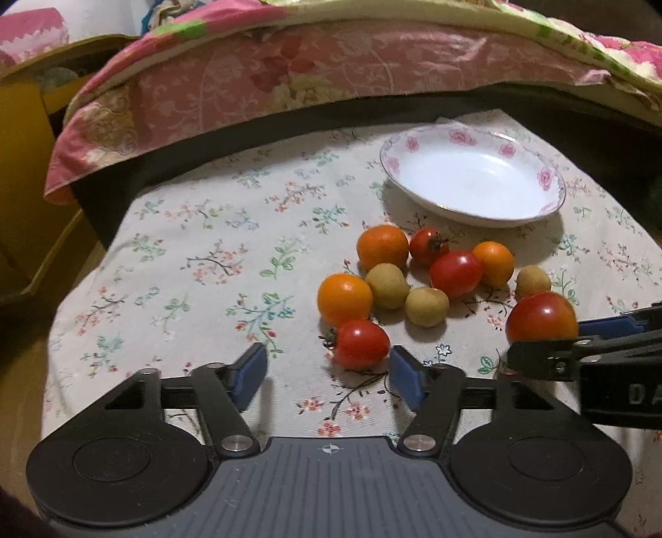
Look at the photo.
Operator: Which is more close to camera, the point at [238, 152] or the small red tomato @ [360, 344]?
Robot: The small red tomato @ [360, 344].
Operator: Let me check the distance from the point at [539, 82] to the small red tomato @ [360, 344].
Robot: 538 mm.
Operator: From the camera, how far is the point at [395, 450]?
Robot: 60 mm.
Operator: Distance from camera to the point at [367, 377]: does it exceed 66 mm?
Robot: Yes.
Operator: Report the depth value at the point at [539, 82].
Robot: 354 mm.
